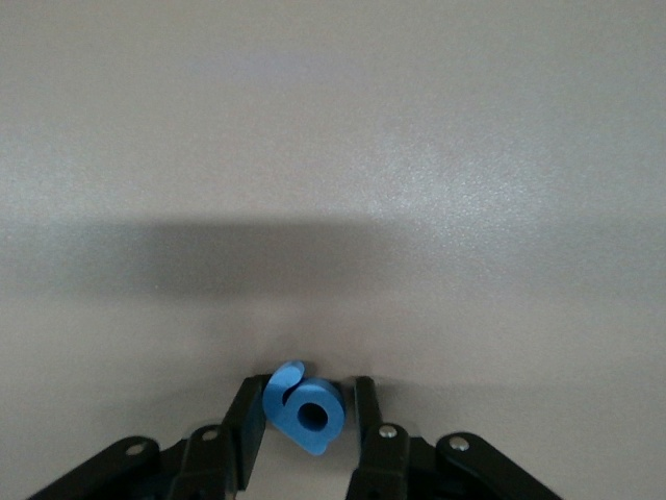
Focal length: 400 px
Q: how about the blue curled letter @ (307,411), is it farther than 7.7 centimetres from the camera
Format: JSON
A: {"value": true}
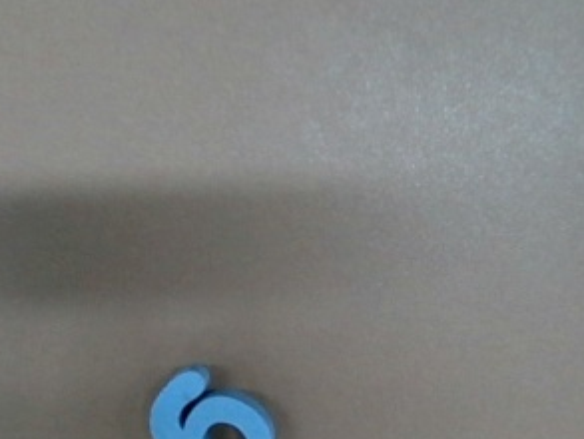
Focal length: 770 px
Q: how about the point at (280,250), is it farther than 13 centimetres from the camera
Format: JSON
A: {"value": true}
